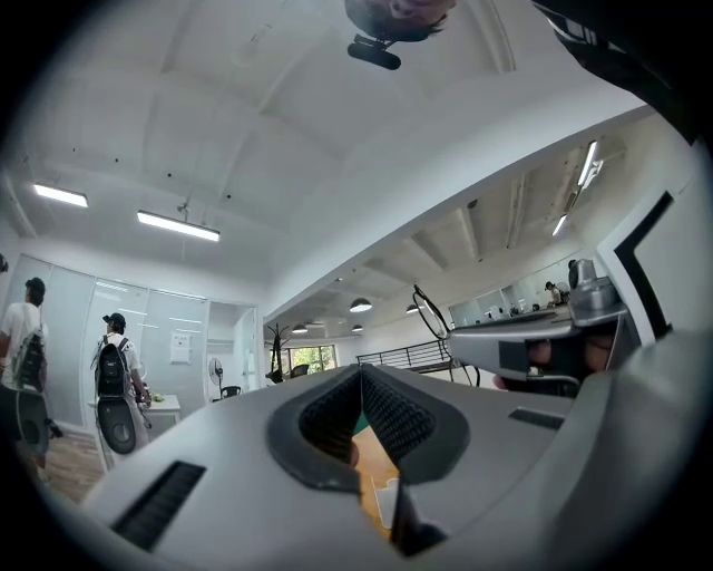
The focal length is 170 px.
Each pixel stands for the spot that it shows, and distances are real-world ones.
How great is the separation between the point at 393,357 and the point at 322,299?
3943mm

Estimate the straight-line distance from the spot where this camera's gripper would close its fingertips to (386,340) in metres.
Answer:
7.522

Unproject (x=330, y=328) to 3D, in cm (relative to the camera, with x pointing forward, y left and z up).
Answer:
(626.8, 101.3, -173.0)

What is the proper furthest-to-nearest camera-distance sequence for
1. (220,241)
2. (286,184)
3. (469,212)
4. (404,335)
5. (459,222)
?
(404,335)
(459,222)
(469,212)
(220,241)
(286,184)

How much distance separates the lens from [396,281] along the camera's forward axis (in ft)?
19.491

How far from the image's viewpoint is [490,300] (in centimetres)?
534.6

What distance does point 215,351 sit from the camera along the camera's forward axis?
3754mm

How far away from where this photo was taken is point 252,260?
331.6cm

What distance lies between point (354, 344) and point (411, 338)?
289.5cm

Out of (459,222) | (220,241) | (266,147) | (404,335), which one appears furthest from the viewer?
(404,335)

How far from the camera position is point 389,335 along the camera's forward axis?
23.055 feet

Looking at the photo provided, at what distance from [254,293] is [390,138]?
353.5 centimetres

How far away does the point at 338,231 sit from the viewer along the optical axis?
1.991 m

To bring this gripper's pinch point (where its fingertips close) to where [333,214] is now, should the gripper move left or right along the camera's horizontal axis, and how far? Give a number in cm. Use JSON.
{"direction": "left", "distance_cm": 31.5}

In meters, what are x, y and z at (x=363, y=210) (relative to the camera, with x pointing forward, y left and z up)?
(1.765, -0.078, 0.813)

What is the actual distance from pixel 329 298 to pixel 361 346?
3.155 m

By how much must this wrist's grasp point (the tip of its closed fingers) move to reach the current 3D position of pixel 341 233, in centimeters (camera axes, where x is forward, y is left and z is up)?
(182.5, 18.9, 64.6)

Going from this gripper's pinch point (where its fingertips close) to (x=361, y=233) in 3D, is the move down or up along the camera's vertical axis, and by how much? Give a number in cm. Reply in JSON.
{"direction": "up", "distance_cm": 57.8}

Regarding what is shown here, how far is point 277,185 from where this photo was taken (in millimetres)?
2294

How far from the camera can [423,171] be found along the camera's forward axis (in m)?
1.331

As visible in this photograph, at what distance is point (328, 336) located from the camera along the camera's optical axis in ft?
20.320

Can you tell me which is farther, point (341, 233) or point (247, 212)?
point (247, 212)

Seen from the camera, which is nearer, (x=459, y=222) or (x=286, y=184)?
(x=286, y=184)

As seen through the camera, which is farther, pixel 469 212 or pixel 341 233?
pixel 469 212

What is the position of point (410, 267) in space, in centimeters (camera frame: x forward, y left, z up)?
(520.8, -172.4, 52.7)

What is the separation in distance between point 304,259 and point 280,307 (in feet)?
3.285

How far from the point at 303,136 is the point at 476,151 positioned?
80.04 inches
